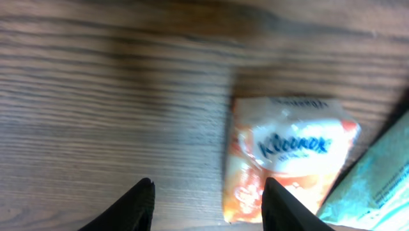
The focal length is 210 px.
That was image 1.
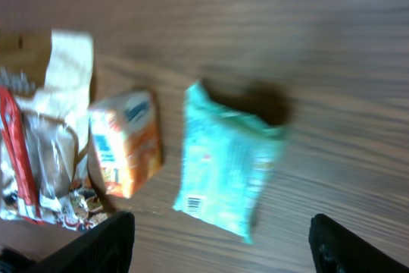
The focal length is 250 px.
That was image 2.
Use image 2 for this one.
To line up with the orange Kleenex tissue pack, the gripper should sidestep left.
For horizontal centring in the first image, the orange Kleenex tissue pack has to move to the left.
